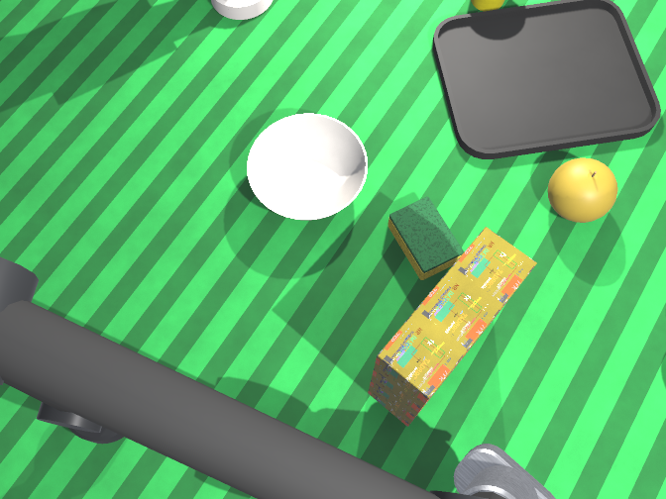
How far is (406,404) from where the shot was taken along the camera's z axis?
0.712 m

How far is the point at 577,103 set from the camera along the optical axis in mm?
970

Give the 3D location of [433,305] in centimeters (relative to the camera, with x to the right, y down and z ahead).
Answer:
(9.6, 5.4, 65.5)

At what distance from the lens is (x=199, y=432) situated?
0.425 m

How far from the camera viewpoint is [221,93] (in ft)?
3.230

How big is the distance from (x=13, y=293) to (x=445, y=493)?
318mm

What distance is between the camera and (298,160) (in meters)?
0.937

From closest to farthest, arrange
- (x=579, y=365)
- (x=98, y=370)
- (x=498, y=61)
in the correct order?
(x=98, y=370) < (x=579, y=365) < (x=498, y=61)

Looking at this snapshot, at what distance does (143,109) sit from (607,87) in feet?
2.175

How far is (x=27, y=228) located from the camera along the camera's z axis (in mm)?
905

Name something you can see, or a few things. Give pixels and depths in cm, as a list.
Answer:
- sponge (424, 238): 86.0 cm
- box (447, 325): 64.7 cm
- tray (543, 78): 98.6 cm
- bowl (307, 166): 93.4 cm

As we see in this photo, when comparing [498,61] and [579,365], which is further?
[498,61]

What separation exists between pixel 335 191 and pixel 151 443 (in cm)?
54.3

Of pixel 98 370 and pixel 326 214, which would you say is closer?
pixel 98 370

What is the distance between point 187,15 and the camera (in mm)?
1039

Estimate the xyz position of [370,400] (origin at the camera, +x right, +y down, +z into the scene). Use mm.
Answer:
(44, 182, 818)

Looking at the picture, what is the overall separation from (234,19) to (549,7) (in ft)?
1.544

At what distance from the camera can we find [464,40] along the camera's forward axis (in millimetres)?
1013
